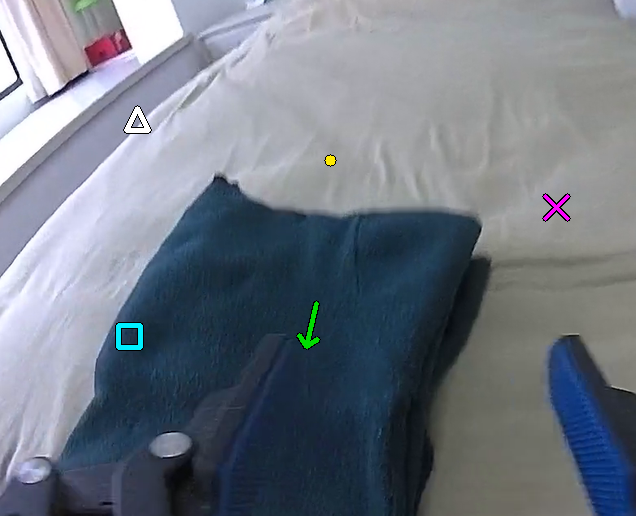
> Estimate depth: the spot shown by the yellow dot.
49.7 centimeters
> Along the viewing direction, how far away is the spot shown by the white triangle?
172.5 centimeters
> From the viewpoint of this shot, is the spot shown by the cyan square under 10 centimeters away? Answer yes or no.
no
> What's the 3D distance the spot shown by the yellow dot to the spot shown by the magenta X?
24.0 centimeters
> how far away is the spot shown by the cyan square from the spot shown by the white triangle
159.7 centimeters
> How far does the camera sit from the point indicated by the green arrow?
27.7 centimeters
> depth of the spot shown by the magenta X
32.9 centimeters
